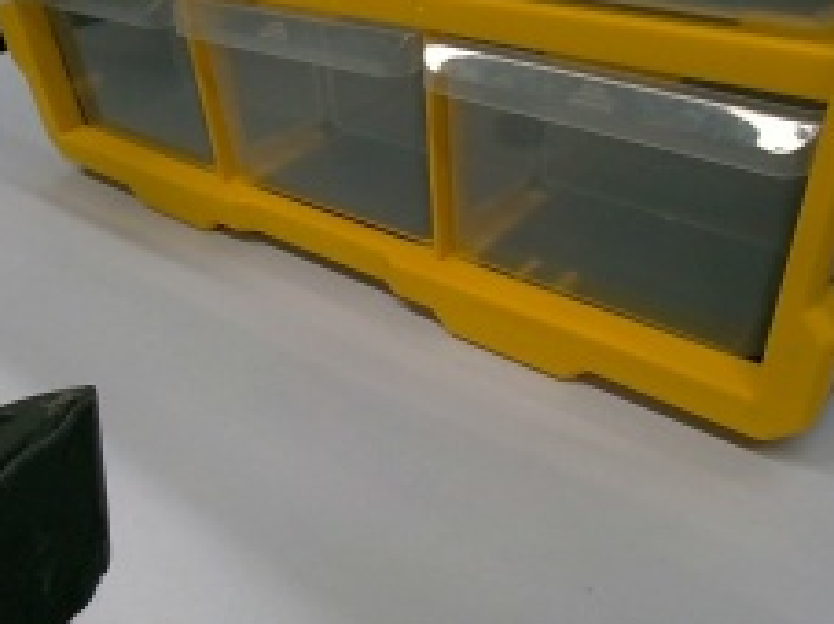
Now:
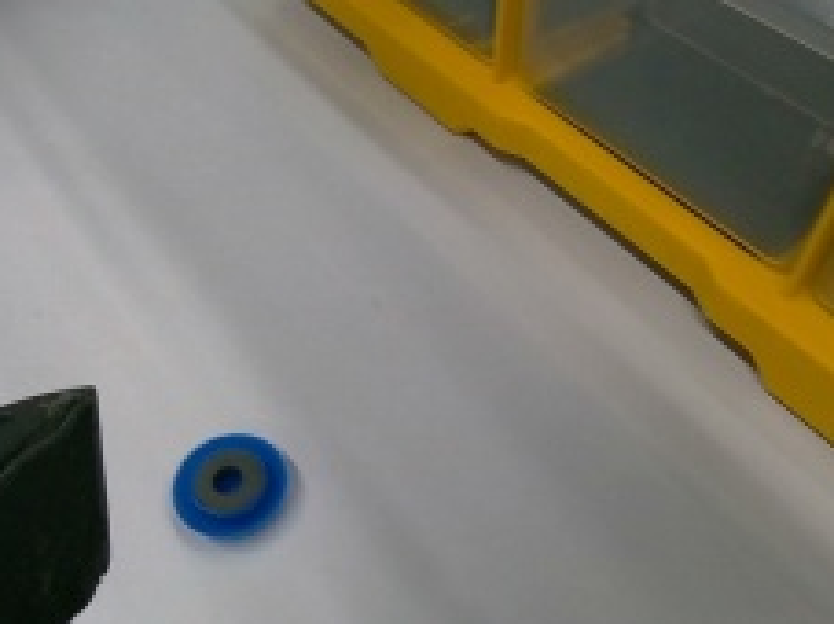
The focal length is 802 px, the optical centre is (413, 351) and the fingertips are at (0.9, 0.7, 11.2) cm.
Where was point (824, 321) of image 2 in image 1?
[471, 268]
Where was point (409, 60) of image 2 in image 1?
[161, 185]
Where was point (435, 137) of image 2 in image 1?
[193, 237]
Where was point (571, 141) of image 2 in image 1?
[283, 205]
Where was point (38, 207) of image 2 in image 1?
out of view
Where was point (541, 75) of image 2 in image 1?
[257, 170]
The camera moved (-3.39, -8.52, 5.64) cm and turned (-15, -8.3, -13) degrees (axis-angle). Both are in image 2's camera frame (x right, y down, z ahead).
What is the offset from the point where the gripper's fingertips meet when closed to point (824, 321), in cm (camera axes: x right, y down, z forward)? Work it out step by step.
Same point in image 1: (471, 268)
Lens distortion: small
Corrected for the turn = (471, 268) rotated by (15, 8.3, 13) degrees = (641, 72)
Parallax in y = 72 - 321 = -249 px
Pixels from centre = 72 - 351 = -279 px
Depth = (focal length * move down - pixels from centre * move ahead) / parallax = (802 * (-8.52) - (-279) * 5.64) / (-249) = (-6833.04 - (-1573.56)) / (-249) = -5259.48 / (-249) = 21.1 cm
Right of the camera = (x - centre x) * depth / focal length = (824 - 413) * 21.1 / 802 = 10.8 cm
Down from the camera = (y - centre y) * depth / focal length = (321 - 351) * 21.1 / 802 = -0.8 cm
From the fingertips = (right, down, depth) - fingertips = (10.8, -0.8, 21.1) - (0.9, 0.7, 11.2) = (9.9, -1.5, 9.9) cm
Is that point where the fingertips would close? no
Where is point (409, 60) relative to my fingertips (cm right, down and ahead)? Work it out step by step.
Same point in image 1: (161, 185)
Lens distortion: small
Corrected for the turn = (161, 185) rotated by (15, 8.3, 13) degrees = (336, -86)
Parallax in y = -86 - 60 = -146 px
Pixels from centre = -86 - 351 = -437 px
Depth = (focal length * move down - pixels from centre * move ahead) / parallax = (802 * (-8.52) - (-437) * 5.64) / (-146) = (-6833.04 - (-2464.68)) / (-146) = -4368.36 / (-146) = 29.9 cm
Right of the camera = (x - centre x) * depth / focal length = (409 - 413) * 29.9 / 802 = -0.1 cm
Down from the camera = (y - centre y) * depth / focal length = (60 - 351) * 29.9 / 802 = -10.8 cm
From the fingertips = (right, down, depth) - fingertips = (-0.1, -10.8, 29.9) - (0.9, 0.7, 11.2) = (-1.0, -11.5, 18.7) cm
Is that point where the fingertips would close? no
